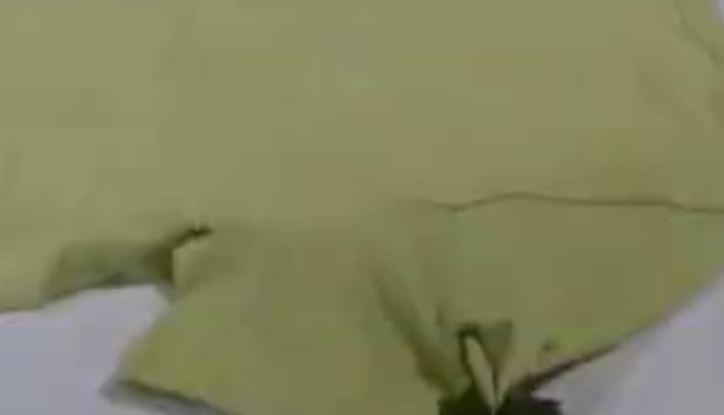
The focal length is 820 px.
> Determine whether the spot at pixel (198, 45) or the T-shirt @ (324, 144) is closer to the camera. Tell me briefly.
the T-shirt @ (324, 144)
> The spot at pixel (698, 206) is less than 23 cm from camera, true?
Nope
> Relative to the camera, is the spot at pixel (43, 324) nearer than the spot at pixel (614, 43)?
Yep
